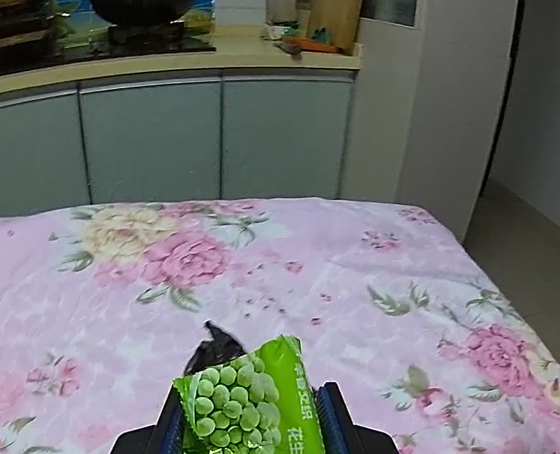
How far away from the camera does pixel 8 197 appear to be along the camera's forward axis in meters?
0.99

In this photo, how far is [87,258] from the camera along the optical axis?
1.258 ft

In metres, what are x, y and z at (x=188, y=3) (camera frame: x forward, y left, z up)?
(1.168, 0.256, 0.684)

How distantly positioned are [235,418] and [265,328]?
0.809 ft

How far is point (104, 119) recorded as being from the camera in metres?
1.01

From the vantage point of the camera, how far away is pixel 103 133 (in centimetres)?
102.7

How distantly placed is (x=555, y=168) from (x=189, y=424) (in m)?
2.44

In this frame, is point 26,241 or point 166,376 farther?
point 26,241

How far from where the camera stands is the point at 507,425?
26.2 cm

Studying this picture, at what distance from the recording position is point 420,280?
15.96 inches

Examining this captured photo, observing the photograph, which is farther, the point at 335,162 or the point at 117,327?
the point at 335,162

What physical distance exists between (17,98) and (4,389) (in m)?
0.90

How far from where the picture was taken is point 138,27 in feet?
3.83

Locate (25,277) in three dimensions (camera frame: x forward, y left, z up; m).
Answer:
(0.351, 0.233, -0.040)

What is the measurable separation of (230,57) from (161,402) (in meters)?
0.97

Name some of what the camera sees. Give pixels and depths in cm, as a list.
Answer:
- floral tablecloth [4,317]: 30.7 cm

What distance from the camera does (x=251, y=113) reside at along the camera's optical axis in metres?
1.15

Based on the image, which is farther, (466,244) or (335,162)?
(466,244)
